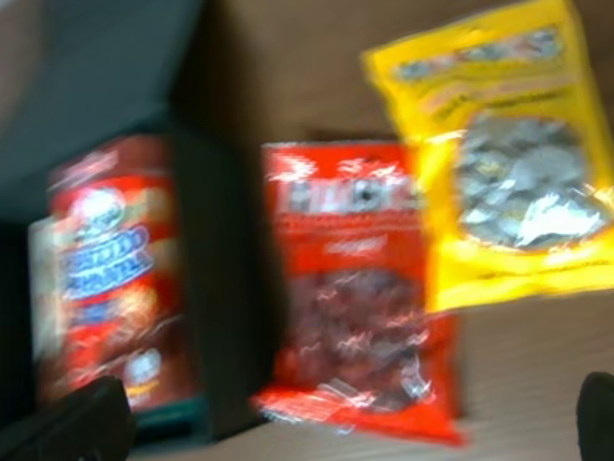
the surface at (2, 6) observed depth ... 0.483 m.
lens-to-surface at (576, 0) distance ... 0.251 m.
farther from viewpoint the surface at (178, 136) vs the surface at (237, 114) ... The surface at (237, 114).
the surface at (237, 355) z-depth ... 0.267 m.
camera depth of the surface at (564, 333) ... 0.231 m.
